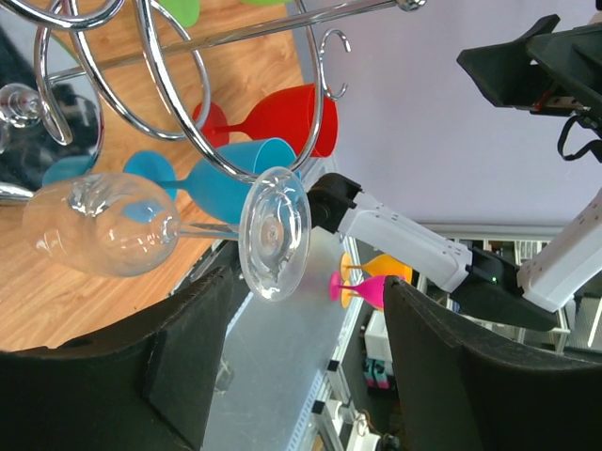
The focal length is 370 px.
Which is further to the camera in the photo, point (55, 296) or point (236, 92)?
point (236, 92)

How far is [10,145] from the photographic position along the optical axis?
266mm

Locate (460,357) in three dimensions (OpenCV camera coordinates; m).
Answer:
(0.029, 0.025, 0.070)

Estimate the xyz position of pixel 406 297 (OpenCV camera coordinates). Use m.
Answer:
(0.030, 0.021, 0.110)

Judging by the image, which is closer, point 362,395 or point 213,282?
point 213,282

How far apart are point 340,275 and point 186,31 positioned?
653 millimetres

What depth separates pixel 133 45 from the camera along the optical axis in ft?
1.243

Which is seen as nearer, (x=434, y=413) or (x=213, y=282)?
(x=434, y=413)

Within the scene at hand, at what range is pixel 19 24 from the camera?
270 millimetres

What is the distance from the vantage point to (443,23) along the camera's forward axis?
25.15 inches

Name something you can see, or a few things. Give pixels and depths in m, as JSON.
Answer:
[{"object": "bowl", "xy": [99, 223], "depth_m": 0.207}]

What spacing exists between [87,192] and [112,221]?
22 millimetres

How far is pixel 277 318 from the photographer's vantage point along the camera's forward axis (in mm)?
663

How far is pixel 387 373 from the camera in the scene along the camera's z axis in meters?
3.422

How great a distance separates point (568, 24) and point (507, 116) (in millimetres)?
164

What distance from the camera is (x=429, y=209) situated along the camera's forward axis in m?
0.877

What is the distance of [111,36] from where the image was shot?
1.169 feet

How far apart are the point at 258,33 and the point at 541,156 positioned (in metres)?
0.718
